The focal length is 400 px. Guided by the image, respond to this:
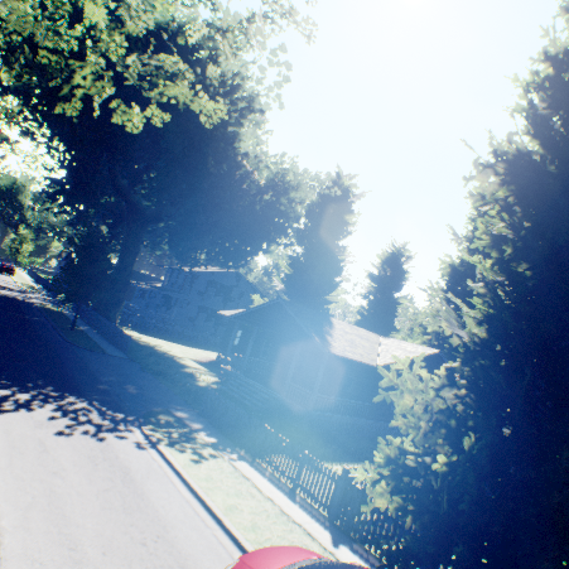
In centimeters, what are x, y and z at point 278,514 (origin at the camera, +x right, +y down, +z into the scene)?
(-12, 633, 1110)

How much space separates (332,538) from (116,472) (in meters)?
6.03

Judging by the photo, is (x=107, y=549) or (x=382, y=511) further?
(x=382, y=511)

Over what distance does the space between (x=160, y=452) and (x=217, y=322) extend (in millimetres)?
42139

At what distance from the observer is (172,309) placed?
182 feet

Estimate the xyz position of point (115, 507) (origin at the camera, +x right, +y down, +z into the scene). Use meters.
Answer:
(-3.77, 5.08, 9.60)

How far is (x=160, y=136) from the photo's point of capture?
30596 mm

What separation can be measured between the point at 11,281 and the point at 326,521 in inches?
2336

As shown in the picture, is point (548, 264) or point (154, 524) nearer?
point (548, 264)

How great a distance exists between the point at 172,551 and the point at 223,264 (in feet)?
112

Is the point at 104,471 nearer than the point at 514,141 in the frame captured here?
No

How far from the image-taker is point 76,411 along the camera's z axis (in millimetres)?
15109

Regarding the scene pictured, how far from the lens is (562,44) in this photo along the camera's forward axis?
28.3 feet

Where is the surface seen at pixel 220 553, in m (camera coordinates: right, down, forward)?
(-1.34, 5.82, 8.85)

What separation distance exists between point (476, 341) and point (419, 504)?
144 inches

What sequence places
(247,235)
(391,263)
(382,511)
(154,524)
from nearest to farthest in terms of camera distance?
(154,524)
(382,511)
(247,235)
(391,263)

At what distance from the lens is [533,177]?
908 cm

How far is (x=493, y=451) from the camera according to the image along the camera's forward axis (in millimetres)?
7426

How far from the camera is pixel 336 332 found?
2574 cm

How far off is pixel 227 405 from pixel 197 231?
23.8 m

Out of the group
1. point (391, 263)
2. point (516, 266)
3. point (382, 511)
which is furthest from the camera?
point (391, 263)

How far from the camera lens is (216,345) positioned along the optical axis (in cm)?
5110

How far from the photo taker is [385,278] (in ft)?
137
